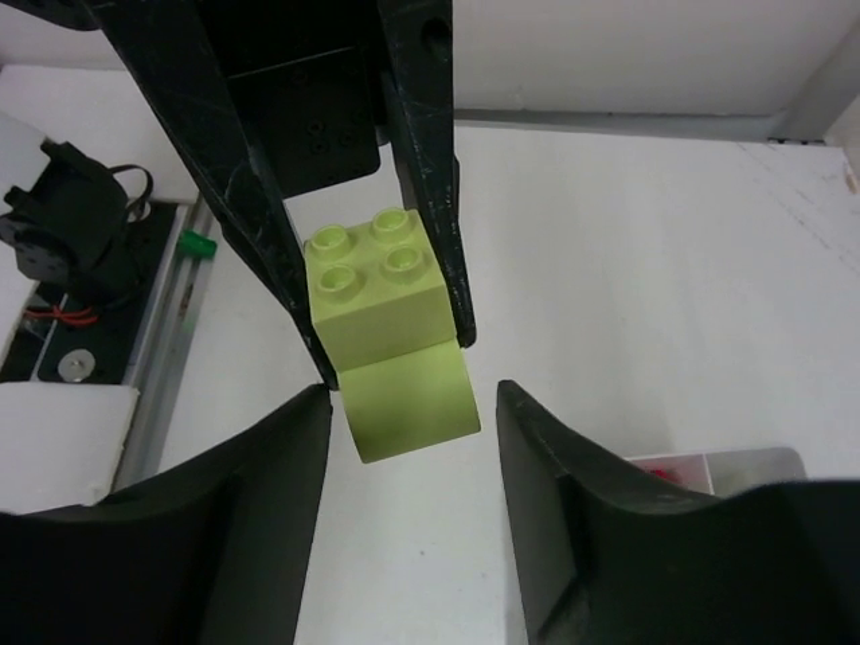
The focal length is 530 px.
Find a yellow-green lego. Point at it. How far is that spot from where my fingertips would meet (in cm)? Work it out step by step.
Where the fingertips would meet: at (414, 395), depth ≈ 14.9 cm
Yellow-green lego: at (380, 305), depth ≈ 12.0 cm
Ahead = object depth - fingertip depth = 12.0 - 14.9 = -2.9 cm
Right of the fingertips ≈ -0.6 cm
Down from the fingertips ≈ -2.4 cm
Distance = √(ahead² + right² + down²) = √((-2.9)² + (-0.6)² + (-2.4)²) = 3.8 cm
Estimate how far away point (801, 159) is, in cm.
60.4
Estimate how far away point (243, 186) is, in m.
0.131
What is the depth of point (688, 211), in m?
0.563
